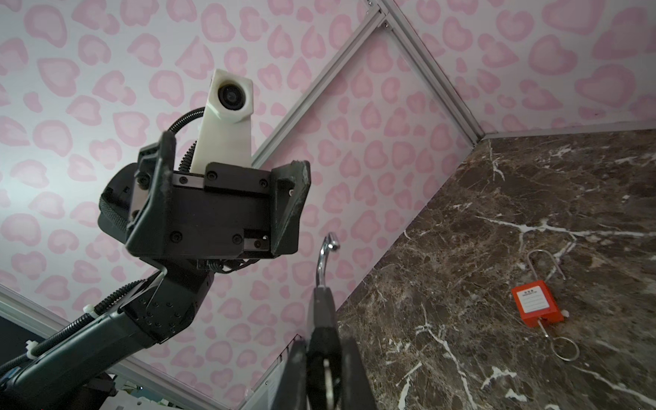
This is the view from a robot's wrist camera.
> depth from camera for the padlock @ column 536, row 302
a. 32.3 centimetres
b. 53.7 centimetres
a
> Along the viewing direction, how far away is the spot at column 465, row 353?
a. 18.6 centimetres
b. 36.7 centimetres
b
> Let me know the depth of the spot at column 336, row 63.
a. 59.5 centimetres
b. 88.4 centimetres
c. 40.0 centimetres
d. 131.5 centimetres
a
> Could you estimate how far the spot at column 123, row 320 is from the camera?
a. 16.5 centimetres
b. 36.4 centimetres
c. 24.5 centimetres
c
> Along the viewing direction, how far away is the spot at column 434, row 171?
a. 33.0 centimetres
b. 49.2 centimetres
c. 73.2 centimetres
c
